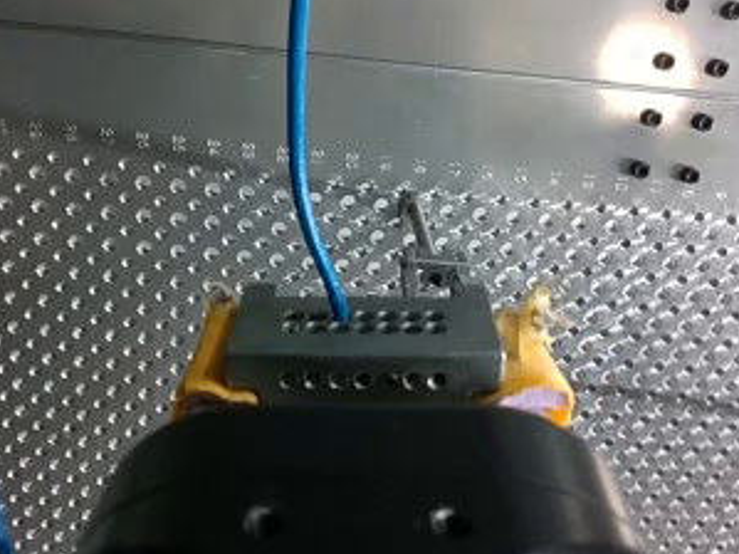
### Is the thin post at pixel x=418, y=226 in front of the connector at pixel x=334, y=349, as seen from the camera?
no

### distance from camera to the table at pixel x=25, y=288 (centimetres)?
approximately 45.4 cm

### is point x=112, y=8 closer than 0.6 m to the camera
yes

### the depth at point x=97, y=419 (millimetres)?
approximately 489 mm

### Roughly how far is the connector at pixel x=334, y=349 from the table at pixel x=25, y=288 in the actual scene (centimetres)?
approximately 39.7 cm

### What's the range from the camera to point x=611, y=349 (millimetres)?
approximately 480 mm

